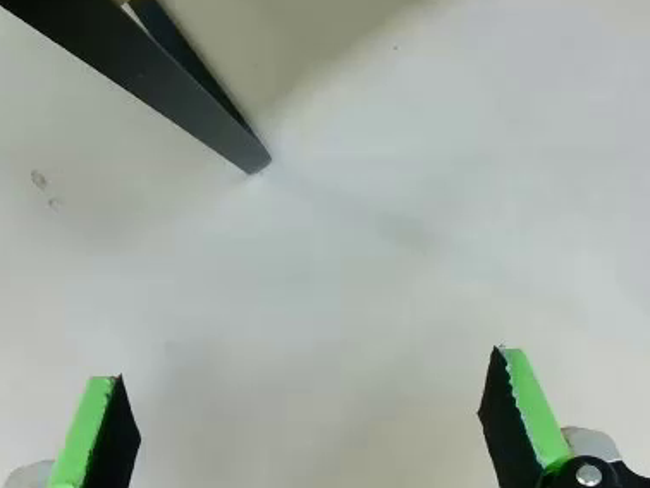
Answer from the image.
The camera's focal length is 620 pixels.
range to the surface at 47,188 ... 25.1 centimeters.
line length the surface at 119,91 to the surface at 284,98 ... 7.2 centimeters.
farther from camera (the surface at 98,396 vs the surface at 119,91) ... The surface at 119,91.
